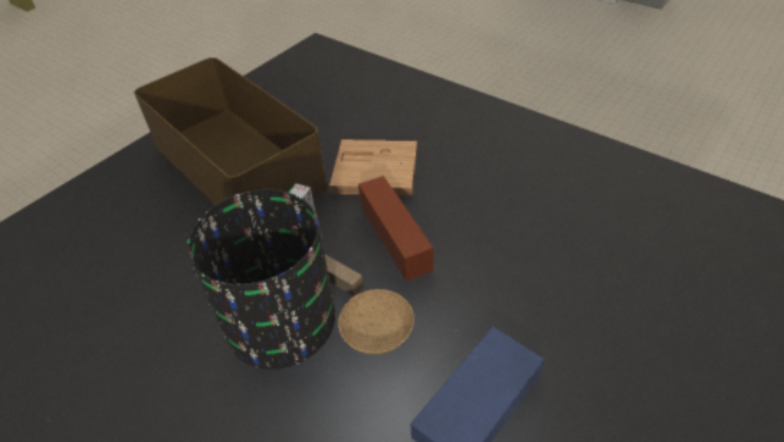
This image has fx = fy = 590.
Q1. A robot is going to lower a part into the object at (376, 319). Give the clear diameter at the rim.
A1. 3.4 inches

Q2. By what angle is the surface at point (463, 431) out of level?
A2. 0°

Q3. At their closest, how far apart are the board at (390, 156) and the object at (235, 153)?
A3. 0.3 inches

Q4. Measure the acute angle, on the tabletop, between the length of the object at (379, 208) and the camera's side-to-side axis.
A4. 66°

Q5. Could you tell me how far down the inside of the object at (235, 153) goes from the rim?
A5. 4.2 inches

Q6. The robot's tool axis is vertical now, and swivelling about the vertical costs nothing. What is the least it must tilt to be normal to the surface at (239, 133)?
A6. 0°

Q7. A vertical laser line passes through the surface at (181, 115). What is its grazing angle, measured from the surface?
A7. 0°

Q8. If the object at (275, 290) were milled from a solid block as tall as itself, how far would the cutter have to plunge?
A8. 6.1 inches

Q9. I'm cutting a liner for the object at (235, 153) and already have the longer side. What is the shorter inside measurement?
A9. 5.6 inches

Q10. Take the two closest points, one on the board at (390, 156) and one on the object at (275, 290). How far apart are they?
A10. 6.4 inches

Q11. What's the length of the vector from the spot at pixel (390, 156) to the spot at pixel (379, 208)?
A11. 5.9 inches

